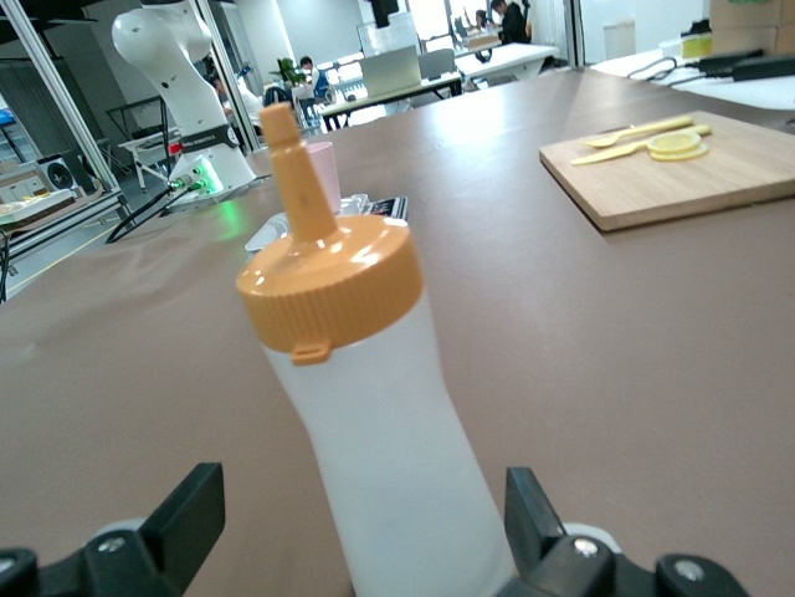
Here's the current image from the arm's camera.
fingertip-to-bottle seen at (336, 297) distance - 76 mm
